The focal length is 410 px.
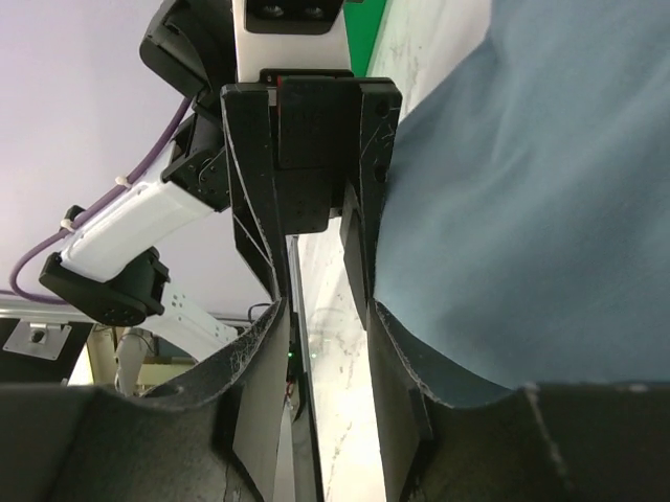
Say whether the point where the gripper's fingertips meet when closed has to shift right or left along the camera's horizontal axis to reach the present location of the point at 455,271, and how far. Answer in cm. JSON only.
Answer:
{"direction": "right", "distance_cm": 4.8}

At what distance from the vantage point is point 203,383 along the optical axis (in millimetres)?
76

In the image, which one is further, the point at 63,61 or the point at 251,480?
the point at 63,61

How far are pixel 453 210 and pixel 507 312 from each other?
2.21 inches

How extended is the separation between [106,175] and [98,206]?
0.473m

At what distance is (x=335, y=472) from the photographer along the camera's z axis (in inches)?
18.57

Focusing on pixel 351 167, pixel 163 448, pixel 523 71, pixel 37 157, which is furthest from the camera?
pixel 37 157

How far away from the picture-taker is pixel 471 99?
0.205 m

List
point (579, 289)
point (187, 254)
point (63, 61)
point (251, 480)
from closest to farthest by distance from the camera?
point (251, 480) → point (579, 289) → point (63, 61) → point (187, 254)

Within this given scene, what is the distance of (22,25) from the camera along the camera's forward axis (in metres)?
0.630

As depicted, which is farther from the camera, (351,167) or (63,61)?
(63,61)

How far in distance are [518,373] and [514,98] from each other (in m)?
0.115

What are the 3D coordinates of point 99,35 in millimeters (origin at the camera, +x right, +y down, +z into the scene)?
(-374, -349, 650)

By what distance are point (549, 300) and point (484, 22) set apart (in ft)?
0.715

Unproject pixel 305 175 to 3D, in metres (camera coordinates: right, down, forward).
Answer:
(-0.016, -0.044, 0.236)

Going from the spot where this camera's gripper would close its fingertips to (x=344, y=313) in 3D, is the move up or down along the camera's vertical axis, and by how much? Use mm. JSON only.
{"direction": "down", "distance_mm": 53}

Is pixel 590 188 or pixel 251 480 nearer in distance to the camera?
pixel 251 480

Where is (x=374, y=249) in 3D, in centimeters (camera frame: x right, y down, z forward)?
(2.1, -0.1, 21.4)

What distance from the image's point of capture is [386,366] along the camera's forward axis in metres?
0.098

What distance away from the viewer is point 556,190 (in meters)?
0.129

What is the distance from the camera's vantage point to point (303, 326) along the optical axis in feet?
2.405

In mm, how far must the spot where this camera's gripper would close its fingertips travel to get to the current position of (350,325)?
327

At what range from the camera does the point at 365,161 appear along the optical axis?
0.699 feet

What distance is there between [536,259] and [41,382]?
1181 mm

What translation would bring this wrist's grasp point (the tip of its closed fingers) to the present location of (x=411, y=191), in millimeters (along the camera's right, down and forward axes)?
(42, -51, 58)

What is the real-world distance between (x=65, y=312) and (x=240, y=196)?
3.393 feet

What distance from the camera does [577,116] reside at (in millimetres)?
136
